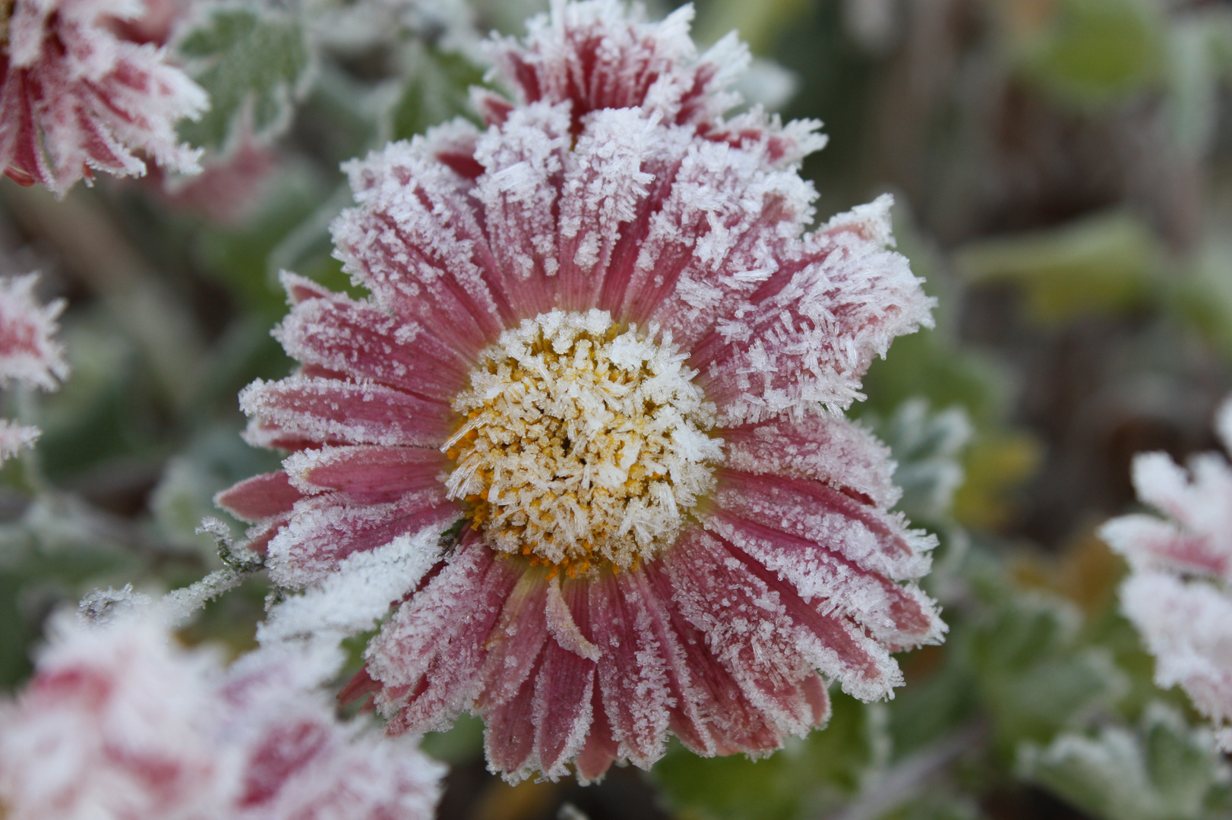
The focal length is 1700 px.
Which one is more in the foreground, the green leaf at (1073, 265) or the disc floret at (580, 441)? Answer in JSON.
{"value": "disc floret"}
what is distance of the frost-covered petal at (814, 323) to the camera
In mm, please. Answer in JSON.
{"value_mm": 100}
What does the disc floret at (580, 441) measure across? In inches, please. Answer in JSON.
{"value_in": 0.7}
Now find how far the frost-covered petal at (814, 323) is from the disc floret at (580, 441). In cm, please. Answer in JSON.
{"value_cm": 1.8}
